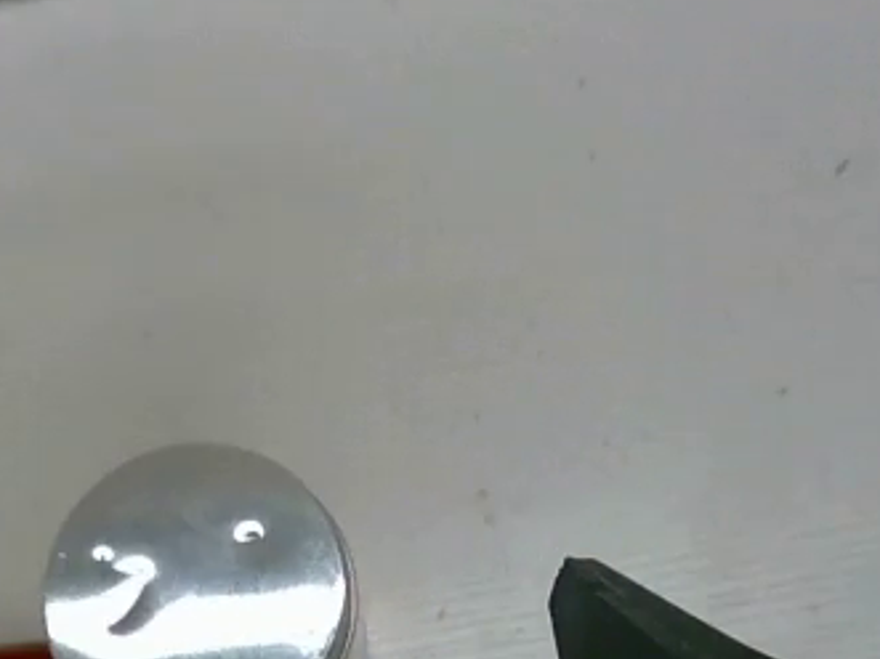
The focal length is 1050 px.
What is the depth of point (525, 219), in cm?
37.7
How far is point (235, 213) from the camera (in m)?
0.391
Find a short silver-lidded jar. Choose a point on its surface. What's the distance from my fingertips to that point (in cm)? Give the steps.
Where the fingertips would meet: at (251, 591), depth ≈ 14.9 cm
Short silver-lidded jar: at (203, 593), depth ≈ 19.3 cm
Forward = object depth - fingertip depth = 19.3 - 14.9 = 4.4 cm
Right of the fingertips ≈ -1.0 cm
Down from the fingertips ≈ 0.6 cm
Distance = √(forward² + right² + down²) = √(4.4² + (-1.0)² + 0.6²) = 4.6 cm
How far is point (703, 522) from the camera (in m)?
0.335
